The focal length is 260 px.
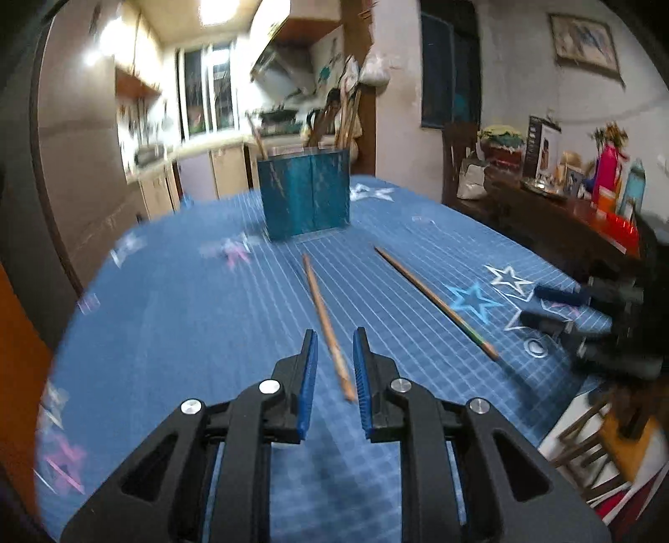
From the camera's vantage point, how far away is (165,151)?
2219 millimetres

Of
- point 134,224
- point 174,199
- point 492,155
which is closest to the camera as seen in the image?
point 134,224

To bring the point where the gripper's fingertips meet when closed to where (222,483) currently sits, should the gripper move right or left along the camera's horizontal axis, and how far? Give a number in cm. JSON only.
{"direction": "left", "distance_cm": 2.5}

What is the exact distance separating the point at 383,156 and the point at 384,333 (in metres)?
1.40

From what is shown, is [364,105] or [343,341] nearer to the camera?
[343,341]

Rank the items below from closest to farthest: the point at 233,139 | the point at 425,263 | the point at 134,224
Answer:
the point at 425,263 → the point at 134,224 → the point at 233,139

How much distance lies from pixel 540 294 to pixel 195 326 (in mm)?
368

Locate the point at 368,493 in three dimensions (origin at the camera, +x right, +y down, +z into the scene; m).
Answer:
(0.021, 0.142, 0.122)

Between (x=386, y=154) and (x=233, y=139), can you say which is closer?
(x=386, y=154)

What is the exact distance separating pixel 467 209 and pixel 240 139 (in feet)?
7.89

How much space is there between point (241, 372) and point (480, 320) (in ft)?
0.82

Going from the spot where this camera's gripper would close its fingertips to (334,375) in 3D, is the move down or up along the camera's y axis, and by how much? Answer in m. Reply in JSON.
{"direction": "down", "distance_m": 0.049}

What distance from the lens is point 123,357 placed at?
0.683 feet

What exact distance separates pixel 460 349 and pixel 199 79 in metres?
3.71

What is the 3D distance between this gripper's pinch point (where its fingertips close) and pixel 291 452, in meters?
0.10

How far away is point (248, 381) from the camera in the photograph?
20.1cm

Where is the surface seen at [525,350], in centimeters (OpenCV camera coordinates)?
(19.6, 7.6, 20.5)

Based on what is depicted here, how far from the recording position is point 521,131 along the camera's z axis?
56.90 inches

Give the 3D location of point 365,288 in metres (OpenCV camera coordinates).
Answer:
(0.035, 0.014, 0.306)

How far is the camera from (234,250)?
395 mm

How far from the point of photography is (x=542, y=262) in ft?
1.11

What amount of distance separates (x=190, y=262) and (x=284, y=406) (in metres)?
0.38

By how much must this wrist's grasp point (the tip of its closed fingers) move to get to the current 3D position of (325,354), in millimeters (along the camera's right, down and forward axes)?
(-9, 36, 96)

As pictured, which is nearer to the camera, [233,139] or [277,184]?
[277,184]

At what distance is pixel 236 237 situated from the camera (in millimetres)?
440

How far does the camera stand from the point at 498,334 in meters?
0.23

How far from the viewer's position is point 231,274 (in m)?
0.34
